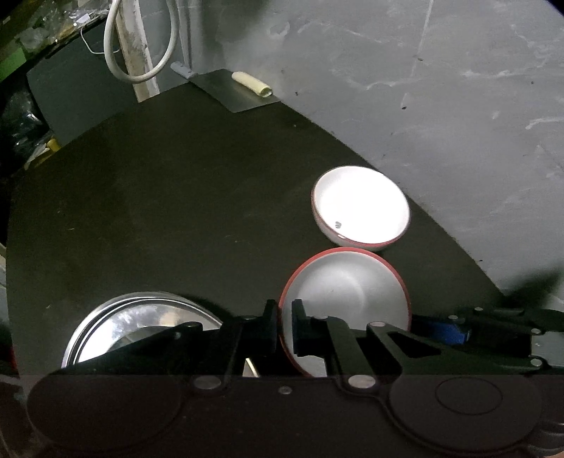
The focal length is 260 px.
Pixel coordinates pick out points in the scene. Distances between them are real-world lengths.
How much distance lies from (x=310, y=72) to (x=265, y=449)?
1.180 feet

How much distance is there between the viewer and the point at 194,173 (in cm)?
28.1

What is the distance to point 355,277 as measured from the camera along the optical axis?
17.7 centimetres

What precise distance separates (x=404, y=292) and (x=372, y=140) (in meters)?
0.194

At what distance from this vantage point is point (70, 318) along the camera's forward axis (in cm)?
18.4

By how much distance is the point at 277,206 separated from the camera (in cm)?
25.9

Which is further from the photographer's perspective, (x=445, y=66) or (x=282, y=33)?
(x=282, y=33)

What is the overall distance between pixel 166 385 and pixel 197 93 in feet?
1.504

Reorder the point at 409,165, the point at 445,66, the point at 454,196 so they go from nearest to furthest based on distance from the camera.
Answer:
the point at 445,66 → the point at 454,196 → the point at 409,165

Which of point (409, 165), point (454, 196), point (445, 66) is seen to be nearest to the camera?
point (445, 66)

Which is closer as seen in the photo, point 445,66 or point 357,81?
point 445,66

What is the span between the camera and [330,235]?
8.13 inches

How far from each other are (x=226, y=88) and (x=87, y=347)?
0.415 meters

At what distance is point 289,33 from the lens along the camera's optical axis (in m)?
0.266

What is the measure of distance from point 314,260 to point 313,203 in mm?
66

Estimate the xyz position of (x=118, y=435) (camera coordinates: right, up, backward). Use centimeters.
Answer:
(-3.4, -4.0, -3.4)

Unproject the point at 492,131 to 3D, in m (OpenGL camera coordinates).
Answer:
(0.175, 0.091, -0.154)

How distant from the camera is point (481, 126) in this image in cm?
16.1

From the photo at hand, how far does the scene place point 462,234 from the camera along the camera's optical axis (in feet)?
0.781

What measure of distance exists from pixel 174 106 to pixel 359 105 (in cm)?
29.3

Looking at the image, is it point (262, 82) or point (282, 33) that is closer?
point (282, 33)

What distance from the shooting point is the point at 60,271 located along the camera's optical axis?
209 mm

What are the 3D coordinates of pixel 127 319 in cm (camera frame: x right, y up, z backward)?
(-11.8, -6.0, -16.5)
